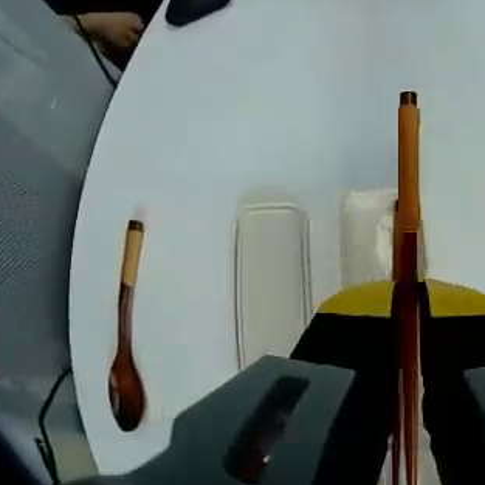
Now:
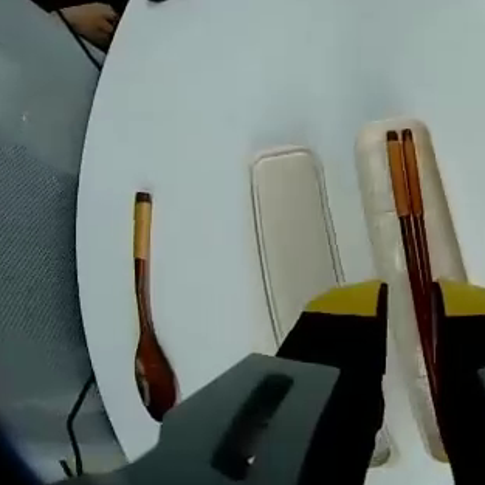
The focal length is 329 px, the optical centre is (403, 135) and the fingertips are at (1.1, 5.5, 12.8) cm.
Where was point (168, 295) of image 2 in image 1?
[148, 324]
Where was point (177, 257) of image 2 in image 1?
[161, 290]
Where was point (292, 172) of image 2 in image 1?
[276, 228]
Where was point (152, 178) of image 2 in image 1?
[147, 207]
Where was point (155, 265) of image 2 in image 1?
[139, 293]
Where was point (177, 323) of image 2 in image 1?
[153, 349]
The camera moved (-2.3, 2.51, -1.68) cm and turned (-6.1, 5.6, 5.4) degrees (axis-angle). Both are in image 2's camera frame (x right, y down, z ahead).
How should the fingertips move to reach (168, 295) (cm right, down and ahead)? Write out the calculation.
Same point in image 1: (148, 324)
Lens distortion: too large to triangulate
Depth by eye ~ 17.5 cm
Right of the camera ~ -17.4 cm
Down from the camera ~ 11.9 cm
From the fingertips = (right, down, depth) - fingertips = (-17.4, 11.9, 17.5) - (1.1, 5.5, 12.8) = (-18.5, 6.4, 4.7) cm
If I closed now, would that point be between the fingertips? no
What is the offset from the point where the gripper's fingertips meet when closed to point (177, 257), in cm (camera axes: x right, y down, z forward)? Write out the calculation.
Same point in image 1: (161, 290)
Lens distortion: too large to triangulate
Depth by eye ~ 18.9 cm
Right of the camera ~ -16.8 cm
Down from the camera ~ 9.1 cm
From the fingertips = (right, down, depth) - fingertips = (-16.8, 9.1, 18.9) - (1.1, 5.5, 12.8) = (-17.9, 3.6, 6.1) cm
If I closed now, would that point be between the fingertips? no
